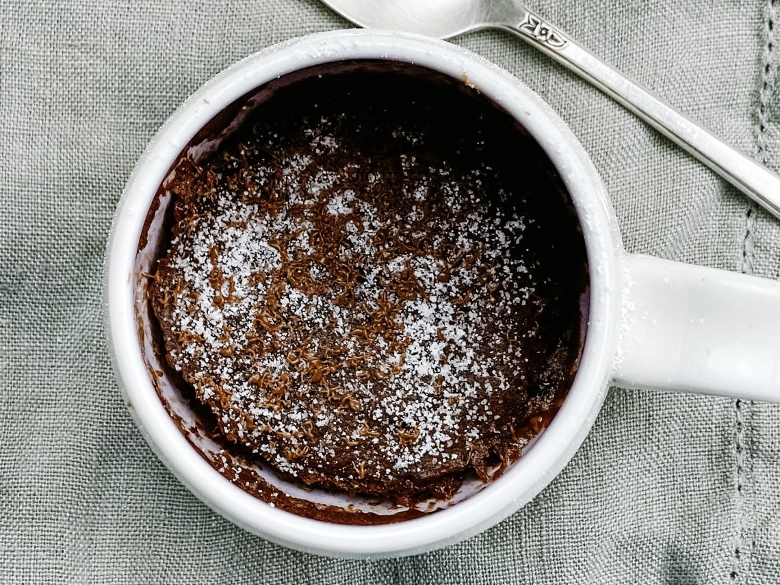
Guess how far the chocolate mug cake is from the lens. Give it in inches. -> 7.9
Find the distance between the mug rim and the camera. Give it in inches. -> 7.2
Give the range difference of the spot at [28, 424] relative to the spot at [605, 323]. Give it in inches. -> 2.0
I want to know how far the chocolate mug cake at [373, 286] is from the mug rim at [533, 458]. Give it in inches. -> 1.7
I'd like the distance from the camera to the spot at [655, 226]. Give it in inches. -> 8.8
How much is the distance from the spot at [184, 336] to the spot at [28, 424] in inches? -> 2.1
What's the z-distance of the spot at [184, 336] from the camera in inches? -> 7.8
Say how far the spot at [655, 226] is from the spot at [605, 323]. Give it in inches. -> 2.1
